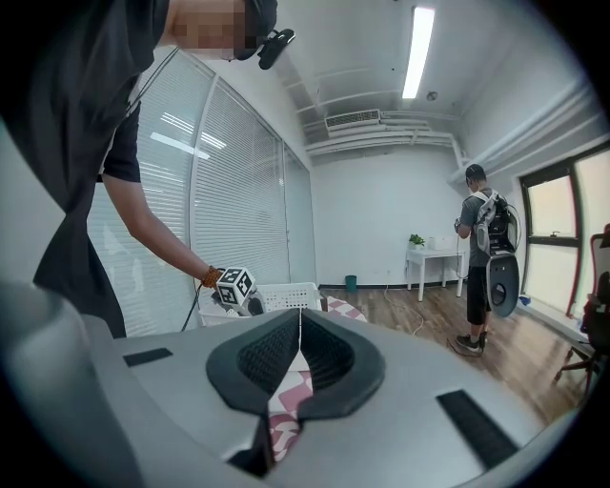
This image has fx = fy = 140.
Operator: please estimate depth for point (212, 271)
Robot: That's 15.2 in.
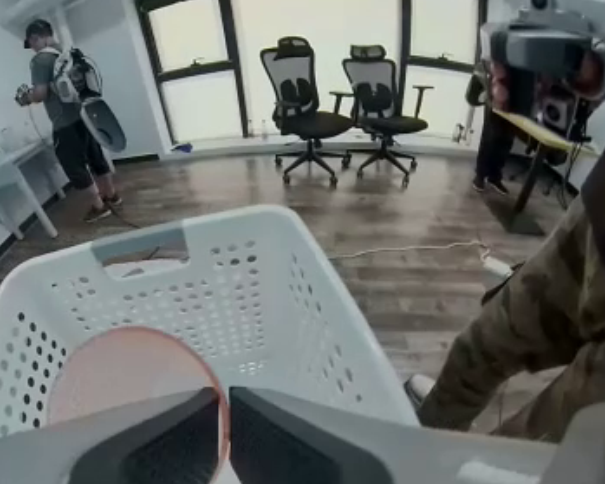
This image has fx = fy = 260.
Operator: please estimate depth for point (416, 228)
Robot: That's 70.0 in.
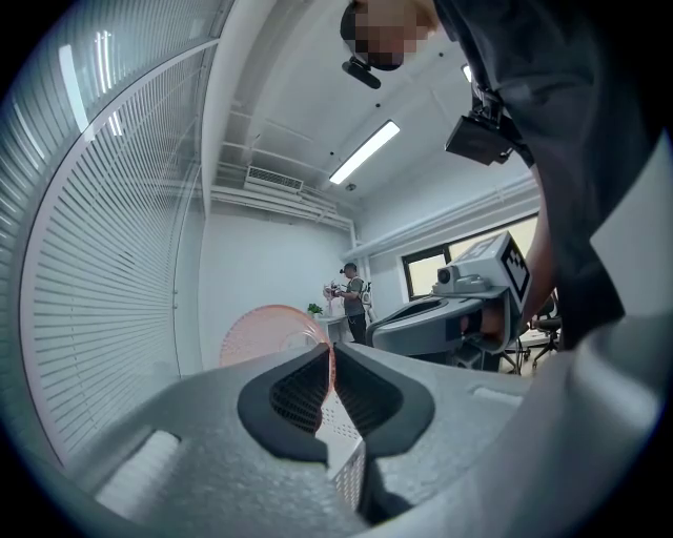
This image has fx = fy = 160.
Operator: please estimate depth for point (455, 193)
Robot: That's 78.4 in.
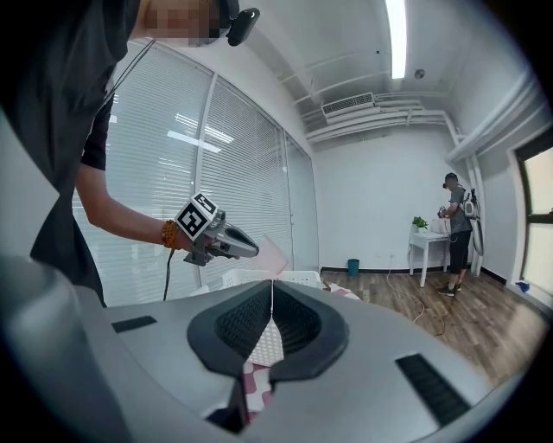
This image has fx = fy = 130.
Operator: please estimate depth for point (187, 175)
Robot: That's 24.4 in.
